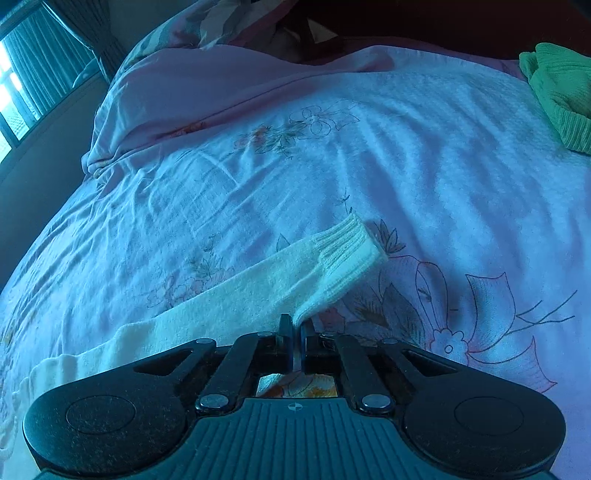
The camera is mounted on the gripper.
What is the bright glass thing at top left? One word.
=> Window
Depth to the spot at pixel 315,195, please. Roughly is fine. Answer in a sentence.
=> The camera is 23 cm from the spot at pixel 315,195.
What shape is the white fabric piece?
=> Long and narrow
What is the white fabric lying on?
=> The white fabric is lying on a floral-patterned sheet.
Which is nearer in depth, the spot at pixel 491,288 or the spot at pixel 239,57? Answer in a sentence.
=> Pretty sure it's the spot at pixel 491,288.
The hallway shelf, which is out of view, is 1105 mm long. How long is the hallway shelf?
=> The hallway shelf is 1105 mm long.
